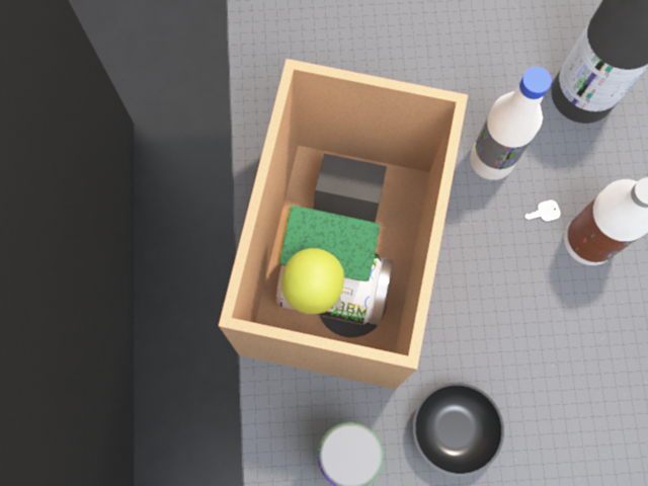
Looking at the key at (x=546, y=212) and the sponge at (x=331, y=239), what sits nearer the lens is the sponge.
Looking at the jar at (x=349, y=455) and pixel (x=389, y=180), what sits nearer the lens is the jar at (x=349, y=455).
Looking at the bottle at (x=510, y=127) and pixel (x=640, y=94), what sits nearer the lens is the bottle at (x=510, y=127).
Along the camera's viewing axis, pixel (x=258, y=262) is 93 cm out.
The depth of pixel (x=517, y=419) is 100 cm.
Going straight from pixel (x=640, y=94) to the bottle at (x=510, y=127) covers 29 cm.
